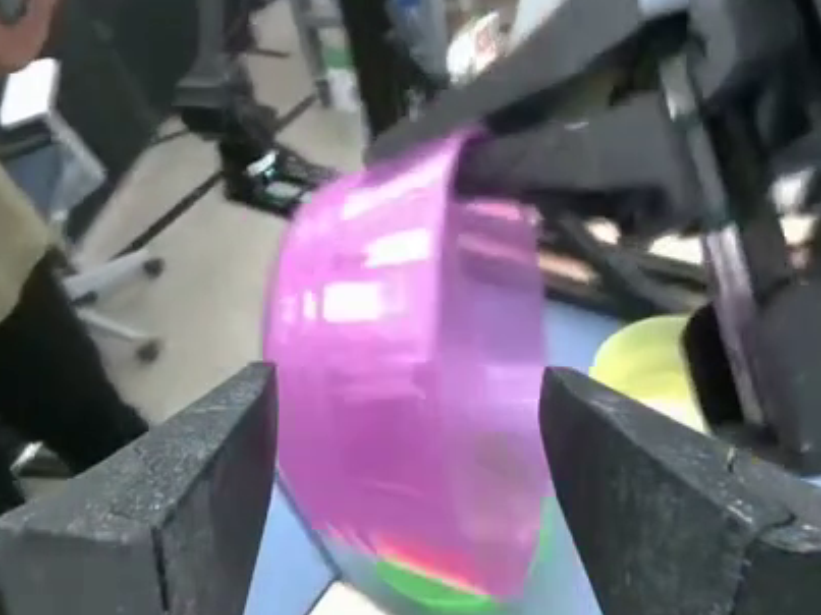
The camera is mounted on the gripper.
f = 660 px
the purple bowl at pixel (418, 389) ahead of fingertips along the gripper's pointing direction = 22 mm
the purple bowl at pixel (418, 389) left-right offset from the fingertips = right by 3 mm
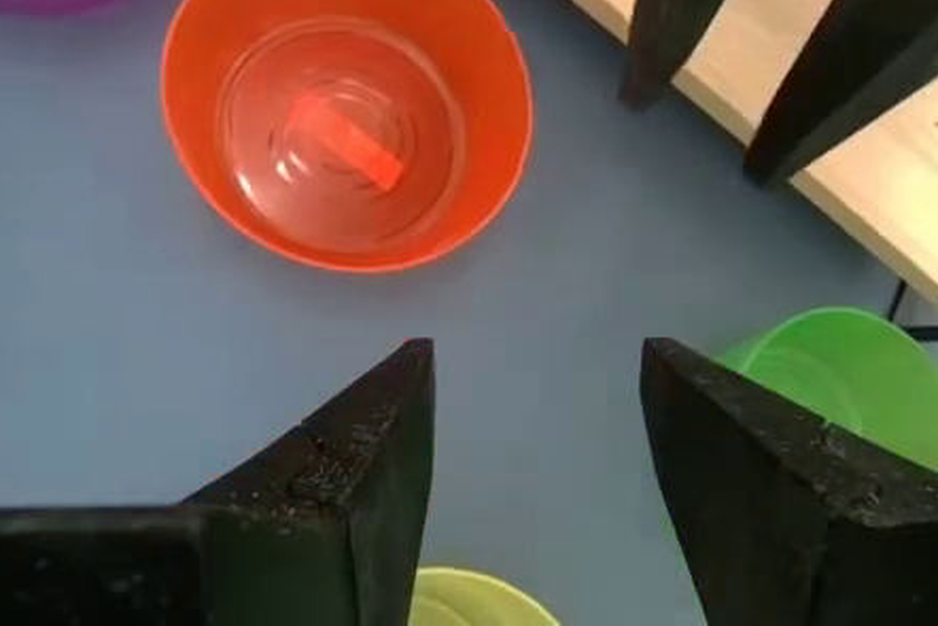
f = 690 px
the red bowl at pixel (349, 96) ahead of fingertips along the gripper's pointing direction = 164 mm
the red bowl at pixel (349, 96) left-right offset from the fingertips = left by 58 mm
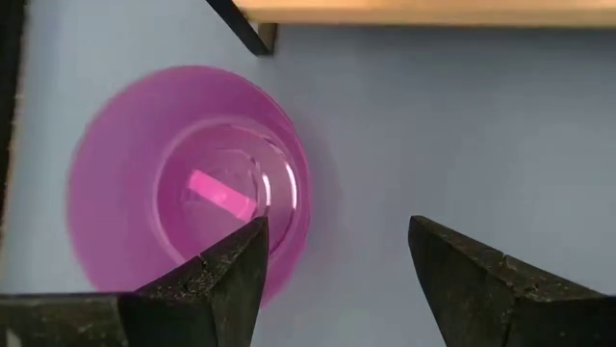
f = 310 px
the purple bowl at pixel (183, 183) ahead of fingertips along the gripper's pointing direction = 83 mm
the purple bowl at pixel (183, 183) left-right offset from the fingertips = left by 89 mm
